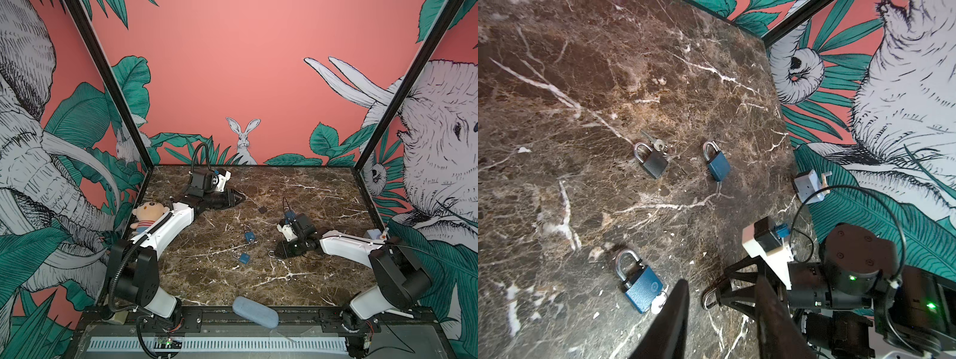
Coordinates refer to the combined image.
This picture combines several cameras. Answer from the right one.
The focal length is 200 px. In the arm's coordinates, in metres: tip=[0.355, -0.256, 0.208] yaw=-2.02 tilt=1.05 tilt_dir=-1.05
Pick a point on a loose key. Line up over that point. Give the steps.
Loose key: pixel (656, 144)
Spot straight below the gripper: (595, 265)
Offset right in the image ≈ 0.053 m
Offset up in the image ≈ 0.155 m
Image right, in the arm's axes = (cos(yaw), sin(yaw)) = (cos(-2.02), sin(-2.02)) = (-0.434, -0.901)
Image up, in the arm's axes = (-sin(yaw), cos(yaw)) = (0.901, -0.434)
Move = offset right × image right + offset up × image up = 0.053 × (-0.434, -0.901) + 0.155 × (0.901, -0.434) = (0.117, -0.115) m
Goal = tip + move = (0.355, -0.256) + (0.117, -0.115) = (0.472, -0.371) m
Distance to move = √(0.117² + (-0.115)²) = 0.164 m
Lined up before moving (within 0.02 m)? 0.164 ≥ 0.02, so no
